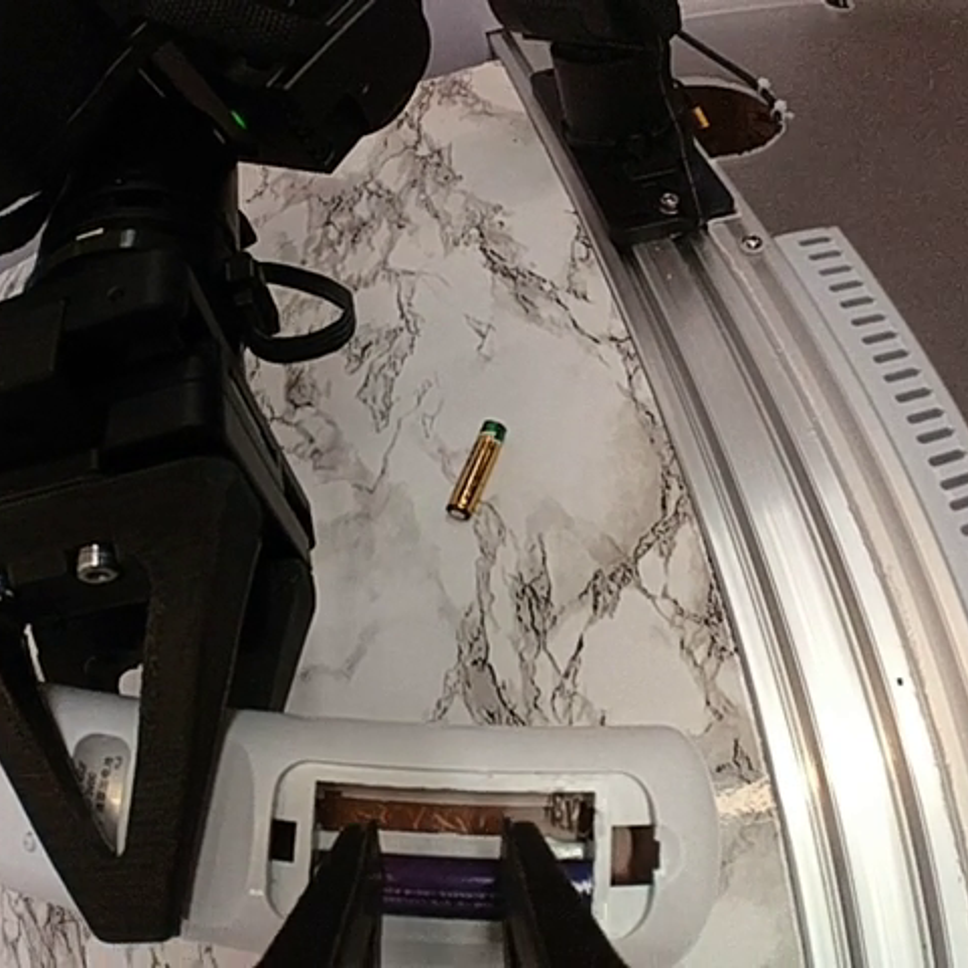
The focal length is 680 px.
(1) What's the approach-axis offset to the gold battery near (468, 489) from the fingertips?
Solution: Approximately 7.3 inches
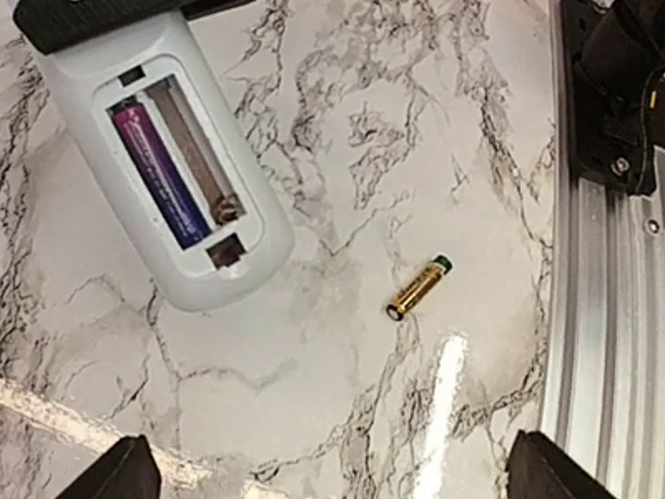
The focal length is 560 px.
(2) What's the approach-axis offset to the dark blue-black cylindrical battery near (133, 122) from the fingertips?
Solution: Approximately 3.1 inches
